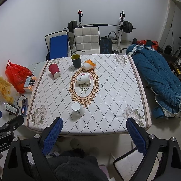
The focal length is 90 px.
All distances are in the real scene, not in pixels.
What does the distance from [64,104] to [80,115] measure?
14.3cm

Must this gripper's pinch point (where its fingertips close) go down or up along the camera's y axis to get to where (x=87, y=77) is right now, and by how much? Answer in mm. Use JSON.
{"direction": "up", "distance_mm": 129}

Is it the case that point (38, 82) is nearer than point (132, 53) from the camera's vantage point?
Yes

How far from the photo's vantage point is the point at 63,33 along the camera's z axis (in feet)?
3.716

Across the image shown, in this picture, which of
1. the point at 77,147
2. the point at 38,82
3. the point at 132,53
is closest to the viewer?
the point at 38,82

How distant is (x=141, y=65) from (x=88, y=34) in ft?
3.457

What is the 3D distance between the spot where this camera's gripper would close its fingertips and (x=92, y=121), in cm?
38.8

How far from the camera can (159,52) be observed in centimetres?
204.1

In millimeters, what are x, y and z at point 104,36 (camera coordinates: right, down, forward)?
(397, -1577, 2158)

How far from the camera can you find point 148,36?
6.251 feet

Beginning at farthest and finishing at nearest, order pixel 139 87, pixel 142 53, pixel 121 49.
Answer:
pixel 121 49 → pixel 142 53 → pixel 139 87

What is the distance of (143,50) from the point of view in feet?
4.639

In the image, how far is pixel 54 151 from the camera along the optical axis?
0.888 meters

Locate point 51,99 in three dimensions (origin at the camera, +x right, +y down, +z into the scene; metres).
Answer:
(-0.288, 0.064, 0.587)

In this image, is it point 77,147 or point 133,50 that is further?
point 133,50

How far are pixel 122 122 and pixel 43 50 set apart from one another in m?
1.481

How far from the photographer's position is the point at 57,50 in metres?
1.189

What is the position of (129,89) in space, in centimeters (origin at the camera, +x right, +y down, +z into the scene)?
(28.3, -0.7, 58.4)

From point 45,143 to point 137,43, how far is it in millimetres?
2752

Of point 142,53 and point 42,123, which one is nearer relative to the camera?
point 42,123

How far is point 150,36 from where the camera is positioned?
188.3 centimetres

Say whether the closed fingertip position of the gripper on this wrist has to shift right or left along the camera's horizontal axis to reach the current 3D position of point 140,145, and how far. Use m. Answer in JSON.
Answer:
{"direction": "right", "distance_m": 0.046}

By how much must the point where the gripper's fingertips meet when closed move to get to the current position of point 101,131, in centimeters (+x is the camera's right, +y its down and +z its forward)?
(5.4, 19.1, 32.6)

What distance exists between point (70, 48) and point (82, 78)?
1044 mm

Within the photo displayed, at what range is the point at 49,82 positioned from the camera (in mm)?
673

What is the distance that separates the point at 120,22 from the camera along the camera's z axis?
1.553m

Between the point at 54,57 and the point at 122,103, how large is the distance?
1.197m
